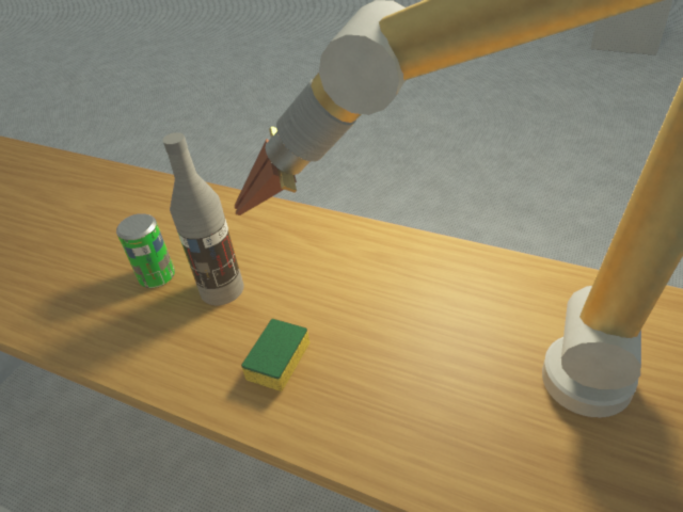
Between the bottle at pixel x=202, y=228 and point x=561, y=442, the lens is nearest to point x=561, y=442.
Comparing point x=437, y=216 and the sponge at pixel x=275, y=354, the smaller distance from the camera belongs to the sponge at pixel x=275, y=354.
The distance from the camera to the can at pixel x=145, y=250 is 94.6 centimetres.
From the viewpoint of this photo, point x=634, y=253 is 59.7 centimetres away.
